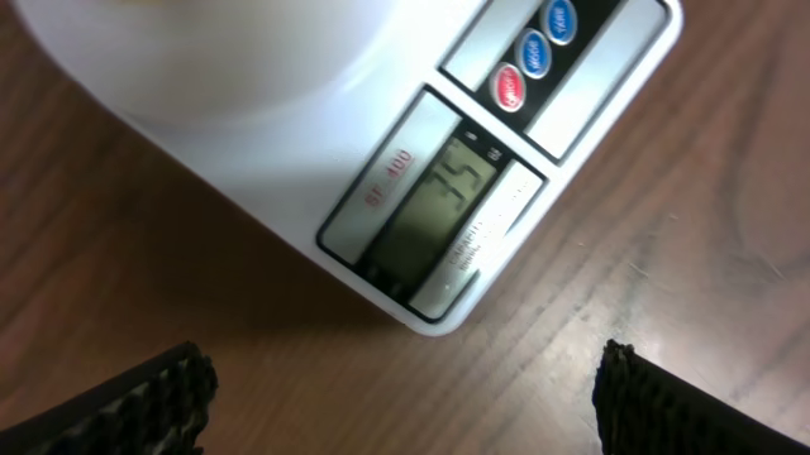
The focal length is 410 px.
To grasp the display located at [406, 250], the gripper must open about 19 mm.
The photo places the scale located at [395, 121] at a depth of 141 mm.
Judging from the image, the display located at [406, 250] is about 52 mm long.
